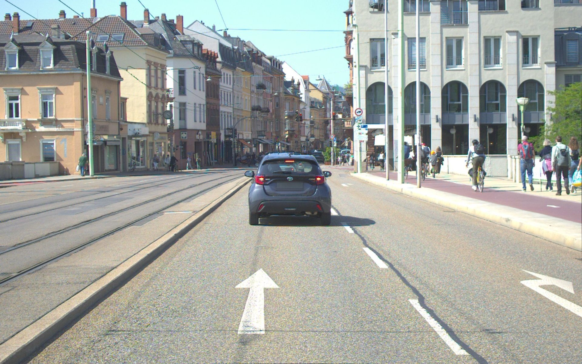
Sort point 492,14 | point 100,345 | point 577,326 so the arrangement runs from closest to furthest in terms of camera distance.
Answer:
point 100,345 → point 577,326 → point 492,14

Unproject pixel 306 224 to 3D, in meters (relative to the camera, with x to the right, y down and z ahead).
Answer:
(0.38, 0.98, 22.03)

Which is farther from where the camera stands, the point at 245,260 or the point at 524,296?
the point at 245,260

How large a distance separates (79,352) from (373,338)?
236 cm

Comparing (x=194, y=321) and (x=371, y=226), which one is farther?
(x=371, y=226)

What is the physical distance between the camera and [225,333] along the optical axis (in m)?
8.78

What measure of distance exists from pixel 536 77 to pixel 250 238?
6330 cm

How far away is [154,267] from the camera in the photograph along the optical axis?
13775mm

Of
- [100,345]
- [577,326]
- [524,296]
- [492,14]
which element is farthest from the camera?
[492,14]

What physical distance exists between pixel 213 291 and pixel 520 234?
393 inches

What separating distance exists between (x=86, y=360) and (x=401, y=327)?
2884mm

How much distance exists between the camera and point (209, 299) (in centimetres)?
1083

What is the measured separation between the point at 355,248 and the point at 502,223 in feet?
22.6

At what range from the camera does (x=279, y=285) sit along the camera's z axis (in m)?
12.0

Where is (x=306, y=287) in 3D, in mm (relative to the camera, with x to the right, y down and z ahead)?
(199, 1239, 11887)

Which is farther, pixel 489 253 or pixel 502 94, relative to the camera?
pixel 502 94

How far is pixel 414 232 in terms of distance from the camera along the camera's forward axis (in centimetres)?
1996

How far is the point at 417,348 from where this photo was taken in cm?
828

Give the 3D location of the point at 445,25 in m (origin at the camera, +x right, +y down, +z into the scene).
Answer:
(11.77, -11.43, 78.20)

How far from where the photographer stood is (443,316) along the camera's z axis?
969 centimetres

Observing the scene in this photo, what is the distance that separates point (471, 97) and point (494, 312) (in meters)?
70.0

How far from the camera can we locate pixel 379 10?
7860 cm

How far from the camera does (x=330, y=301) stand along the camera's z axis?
10735mm
